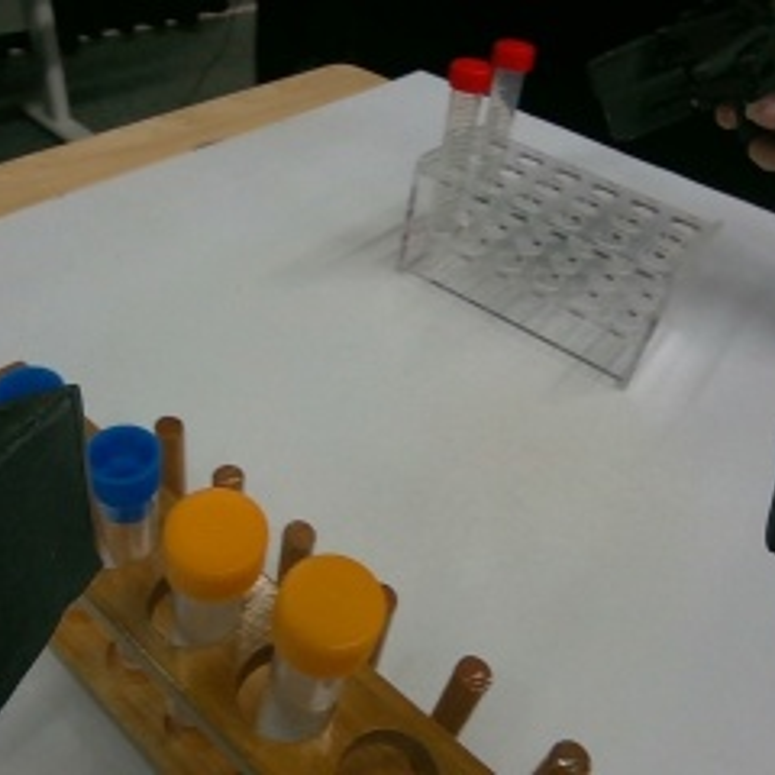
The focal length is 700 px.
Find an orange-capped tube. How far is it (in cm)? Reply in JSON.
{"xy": [327, 605], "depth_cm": 13.0}
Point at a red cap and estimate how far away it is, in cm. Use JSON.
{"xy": [473, 72], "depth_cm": 35.0}
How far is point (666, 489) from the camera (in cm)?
33.0
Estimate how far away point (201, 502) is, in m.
0.141
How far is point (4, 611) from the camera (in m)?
0.070
